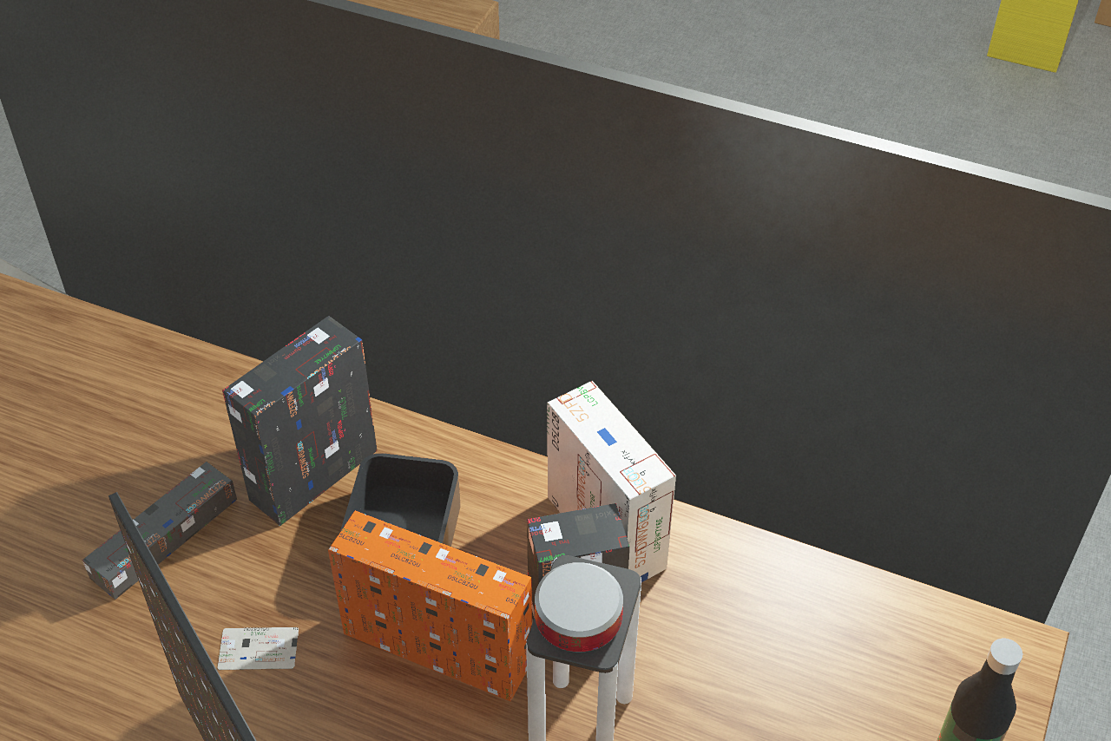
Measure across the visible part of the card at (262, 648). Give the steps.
Actual span ≈ 8.5 cm
Edges: (220, 648), (296, 648)
Span in the image = 296 − 220 = 76 px
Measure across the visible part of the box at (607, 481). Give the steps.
Actual span ≈ 21.0 cm
Edges: (547, 414), (668, 550)
Span in the image = √((668 − 547)² + (550 − 414)²) = 182 px
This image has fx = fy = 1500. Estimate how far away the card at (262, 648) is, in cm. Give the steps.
Depth = focal length × actual span ÷ span in the image = 1500 × 8.5 ÷ 76 = 167.8 cm
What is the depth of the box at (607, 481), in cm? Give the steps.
Depth = focal length × actual span ÷ span in the image = 1500 × 21.0 ÷ 182 = 173.1 cm
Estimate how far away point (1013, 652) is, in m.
1.436
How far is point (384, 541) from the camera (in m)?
1.601
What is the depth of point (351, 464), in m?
1.867
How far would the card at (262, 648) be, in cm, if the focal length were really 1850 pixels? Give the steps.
Depth = focal length × actual span ÷ span in the image = 1850 × 8.5 ÷ 76 = 206.9 cm
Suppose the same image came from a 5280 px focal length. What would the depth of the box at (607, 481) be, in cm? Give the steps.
Depth = focal length × actual span ÷ span in the image = 5280 × 21.0 ÷ 182 = 609.2 cm
